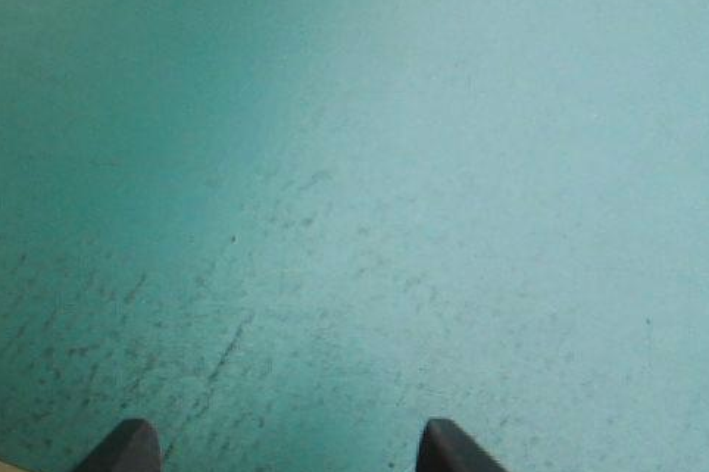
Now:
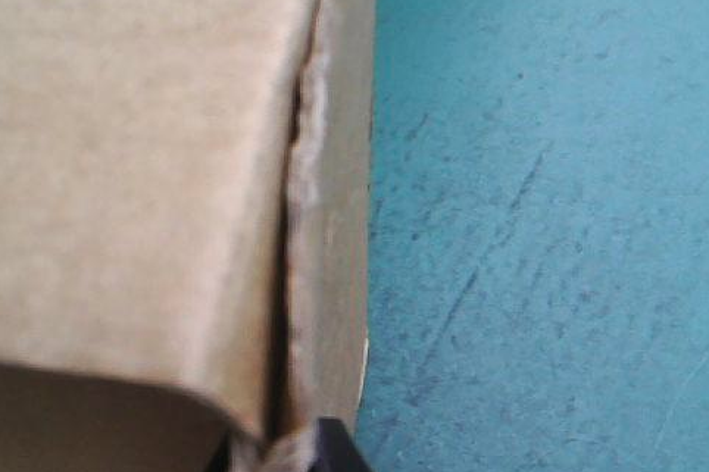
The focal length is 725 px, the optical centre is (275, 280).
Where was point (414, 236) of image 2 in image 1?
[122, 405]
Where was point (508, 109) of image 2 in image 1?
[216, 277]
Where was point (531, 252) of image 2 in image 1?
[221, 426]
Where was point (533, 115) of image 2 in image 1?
[237, 285]
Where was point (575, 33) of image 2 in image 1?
[284, 196]
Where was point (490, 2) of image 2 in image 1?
[210, 154]
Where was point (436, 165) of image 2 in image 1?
[147, 333]
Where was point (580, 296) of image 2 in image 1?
[256, 471]
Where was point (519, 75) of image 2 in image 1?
[230, 240]
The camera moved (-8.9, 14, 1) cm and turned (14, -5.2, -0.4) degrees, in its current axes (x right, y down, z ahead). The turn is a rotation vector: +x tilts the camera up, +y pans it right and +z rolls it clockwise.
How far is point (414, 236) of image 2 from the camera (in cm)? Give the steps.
Same point in image 1: (122, 405)
Lens distortion: small
Corrected for the turn = (122, 405) rotated by (-14, 5.2, 0.4) degrees = (179, 595)
Parallax in y = 595 - 236 = 359 px
Pixels from centre = 595 - 280 = 315 px
Depth = (focal length * move down - pixels from centre * move ahead) / parallax = (725 * 14 - 315 * 1) / 359 = (10150 - 315) / 359 = 9835 / 359 = 27.4 cm
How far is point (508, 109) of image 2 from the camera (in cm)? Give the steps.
Same point in image 1: (216, 277)
Lens distortion: small
Corrected for the turn = (216, 277) rotated by (-14, 5.2, 0.4) degrees = (281, 457)
Parallax in y = 457 - 109 = 348 px
Pixels from centre = 457 - 280 = 177 px
Depth = (focal length * move down - pixels from centre * move ahead) / parallax = (725 * 14 - 177 * 1) / 348 = (10150 - 177) / 348 = 9973 / 348 = 28.7 cm
